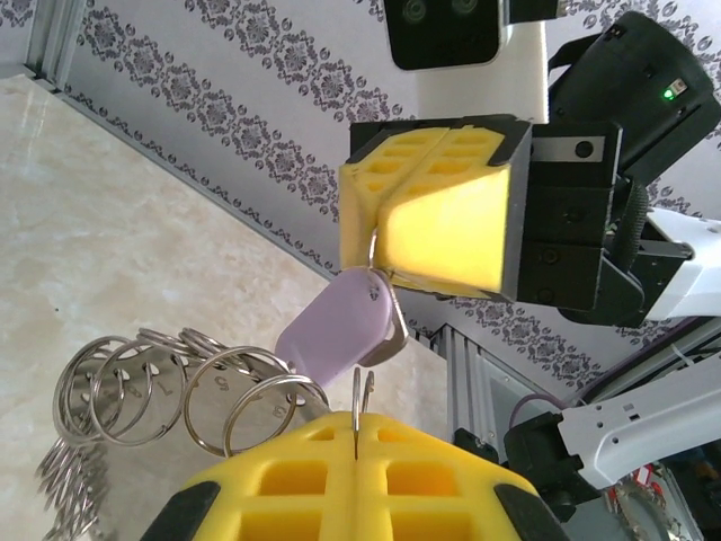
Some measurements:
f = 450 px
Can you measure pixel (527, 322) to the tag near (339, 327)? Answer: 69.0 cm.
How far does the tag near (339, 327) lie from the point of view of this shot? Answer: 11.8 cm.
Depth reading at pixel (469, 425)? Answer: 60.8 cm.
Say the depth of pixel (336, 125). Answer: 62.5 cm.
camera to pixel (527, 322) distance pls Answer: 73.7 cm.
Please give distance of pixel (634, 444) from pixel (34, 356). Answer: 51.3 cm.
